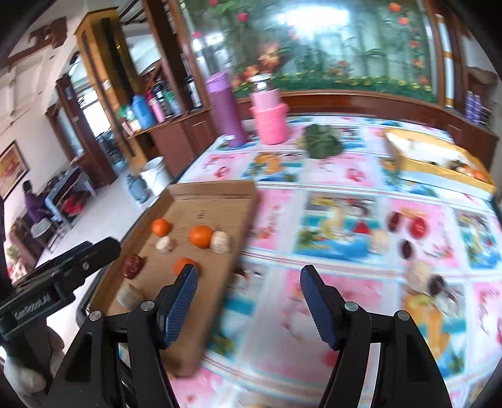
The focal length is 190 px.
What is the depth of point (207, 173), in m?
0.46
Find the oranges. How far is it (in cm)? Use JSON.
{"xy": [201, 236], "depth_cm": 26.5}
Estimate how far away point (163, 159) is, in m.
1.69
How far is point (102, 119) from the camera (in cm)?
292.5
